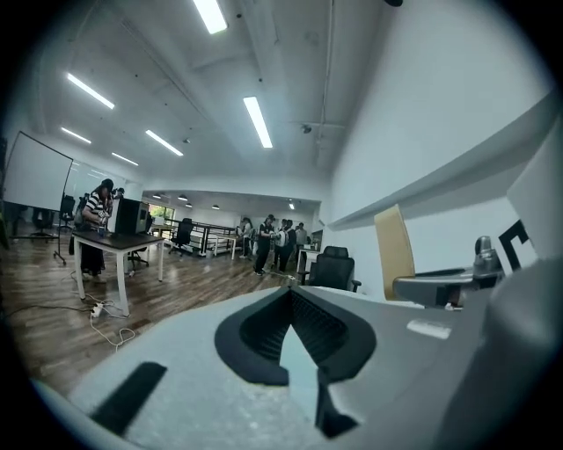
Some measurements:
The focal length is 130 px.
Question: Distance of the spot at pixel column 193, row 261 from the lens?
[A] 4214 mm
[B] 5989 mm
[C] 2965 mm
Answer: [C] 2965 mm

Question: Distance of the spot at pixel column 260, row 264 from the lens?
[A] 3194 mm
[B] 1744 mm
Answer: [A] 3194 mm

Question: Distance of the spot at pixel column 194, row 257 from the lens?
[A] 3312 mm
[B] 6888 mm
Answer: [A] 3312 mm

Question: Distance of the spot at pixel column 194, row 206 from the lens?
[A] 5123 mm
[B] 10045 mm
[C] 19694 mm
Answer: [A] 5123 mm

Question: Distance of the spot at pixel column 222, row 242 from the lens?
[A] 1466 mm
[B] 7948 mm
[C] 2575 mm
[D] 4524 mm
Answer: [D] 4524 mm

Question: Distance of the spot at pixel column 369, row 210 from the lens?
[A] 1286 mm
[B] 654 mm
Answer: [A] 1286 mm

